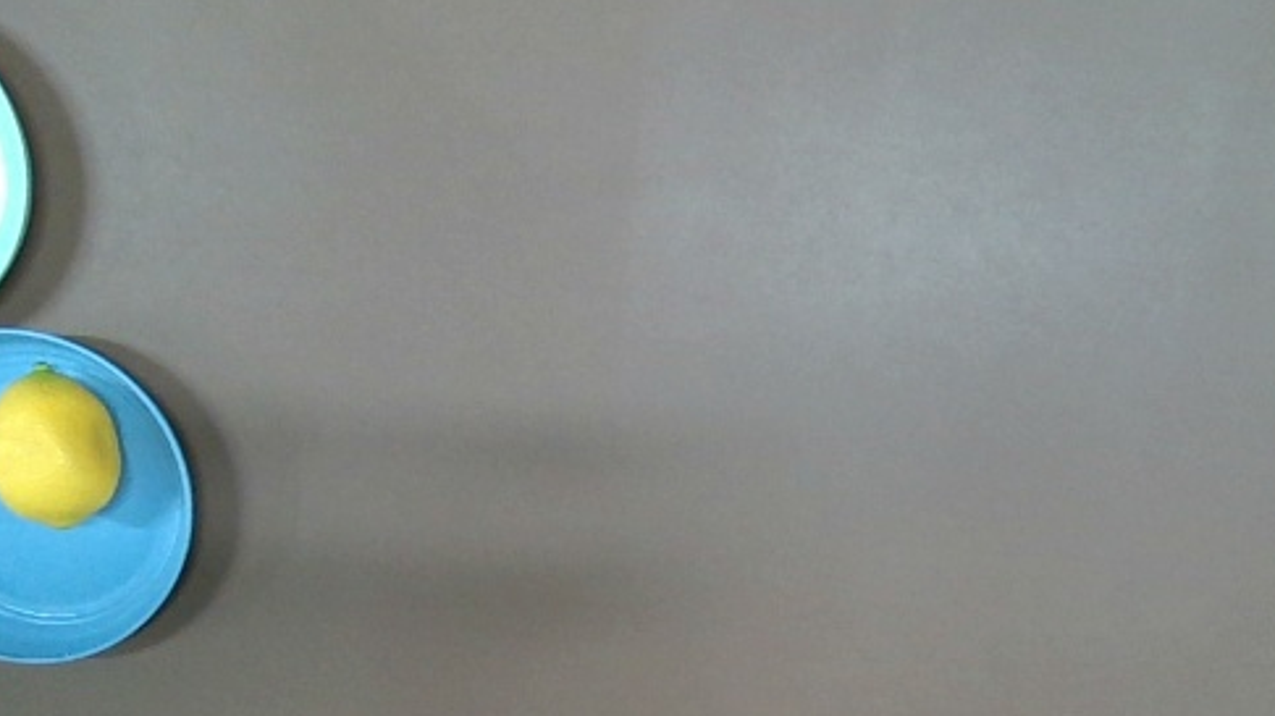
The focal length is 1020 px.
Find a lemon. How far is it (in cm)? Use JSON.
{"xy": [48, 436], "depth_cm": 53.1}
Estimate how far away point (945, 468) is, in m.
0.607
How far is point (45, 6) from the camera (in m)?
0.568
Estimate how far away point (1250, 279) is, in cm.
58.9
